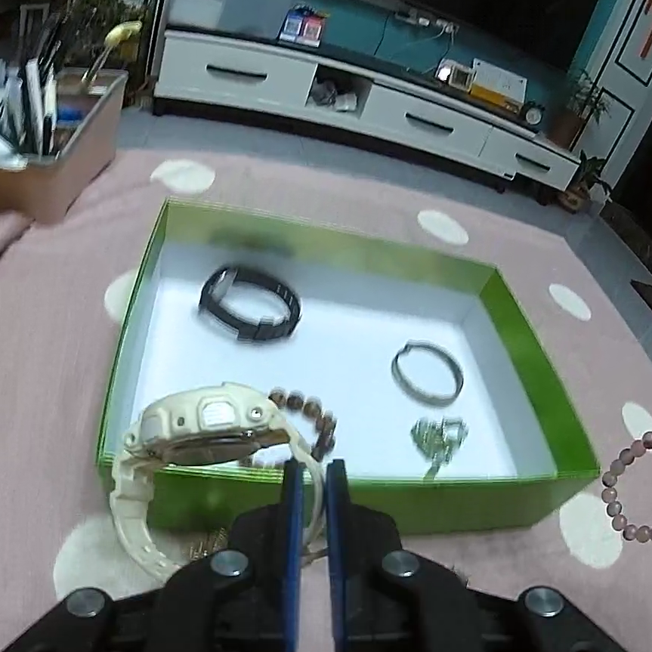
Prompt: Farther one, the cream watch located at (208, 425) or the black watch located at (267, 330)?
Response: The black watch

Prompt: The black watch located at (267, 330): how wide? No need to be exact. Spell it out.
Response: Seven centimetres

Prompt: What distance is the green box from the camera at? No need to be exact. Spell it out.
Response: Twenty centimetres

